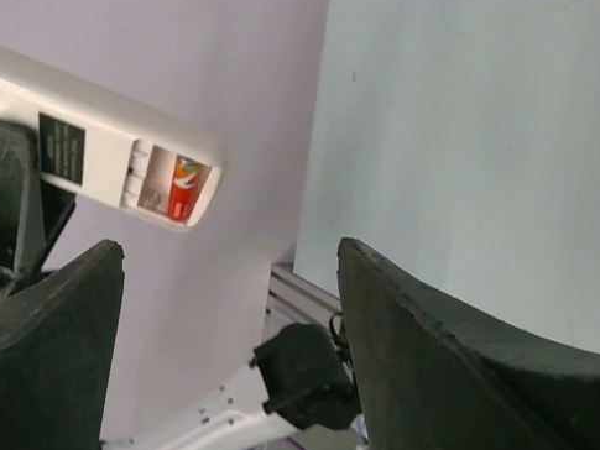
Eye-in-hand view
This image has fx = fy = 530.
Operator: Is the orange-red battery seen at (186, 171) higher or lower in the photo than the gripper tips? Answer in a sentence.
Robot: The orange-red battery seen at (186, 171) is higher in the photo.
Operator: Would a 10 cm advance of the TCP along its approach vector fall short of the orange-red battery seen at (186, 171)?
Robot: No.
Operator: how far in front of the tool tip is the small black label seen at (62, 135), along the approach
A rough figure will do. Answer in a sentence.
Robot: The small black label seen at (62, 135) lies ahead of the gripper tips, along the gripper axis, by 5 cm.
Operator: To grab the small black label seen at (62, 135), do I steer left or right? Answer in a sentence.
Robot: Horizontally, the small black label seen at (62, 135) is offset from the gripper to the left.
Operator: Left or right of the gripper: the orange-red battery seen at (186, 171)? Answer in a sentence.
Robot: To center on the orange-red battery seen at (186, 171), the arm must translate left.
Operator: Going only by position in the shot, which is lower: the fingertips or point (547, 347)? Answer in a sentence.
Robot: In the shot, point (547, 347) appears lower than the fingertips.
